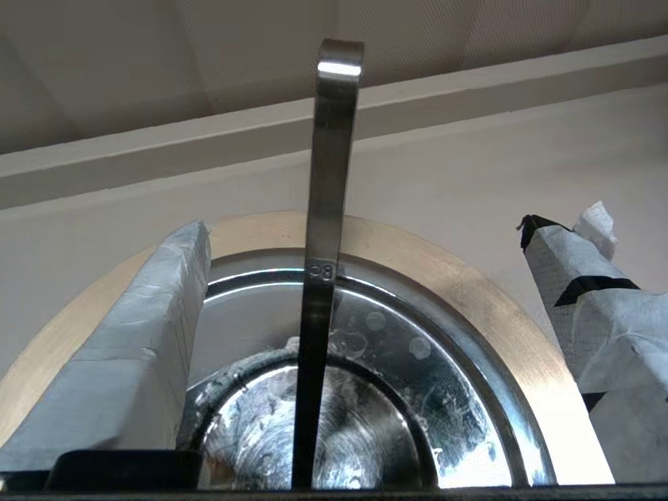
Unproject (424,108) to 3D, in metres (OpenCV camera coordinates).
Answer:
(0.055, -0.085, 0.269)

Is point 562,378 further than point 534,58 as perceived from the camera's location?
No

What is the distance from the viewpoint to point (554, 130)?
28.7 cm

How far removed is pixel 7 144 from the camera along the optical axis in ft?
0.831

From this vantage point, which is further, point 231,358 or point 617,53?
point 617,53

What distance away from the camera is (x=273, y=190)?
264 millimetres

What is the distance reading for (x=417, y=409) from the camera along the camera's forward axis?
211 mm

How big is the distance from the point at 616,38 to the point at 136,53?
296 mm

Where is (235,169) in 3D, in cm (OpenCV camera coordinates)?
(-5.9, -4.8, 26.8)

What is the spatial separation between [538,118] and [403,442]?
0.218m

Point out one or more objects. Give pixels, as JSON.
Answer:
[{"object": "handle", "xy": [328, 175]}]

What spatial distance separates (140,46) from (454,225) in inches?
7.49

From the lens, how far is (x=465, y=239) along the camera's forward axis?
0.254m

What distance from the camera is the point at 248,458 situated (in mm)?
200

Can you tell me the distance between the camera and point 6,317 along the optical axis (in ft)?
0.761

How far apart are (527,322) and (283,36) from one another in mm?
197

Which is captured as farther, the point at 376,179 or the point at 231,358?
the point at 376,179

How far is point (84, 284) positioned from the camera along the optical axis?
0.787 ft
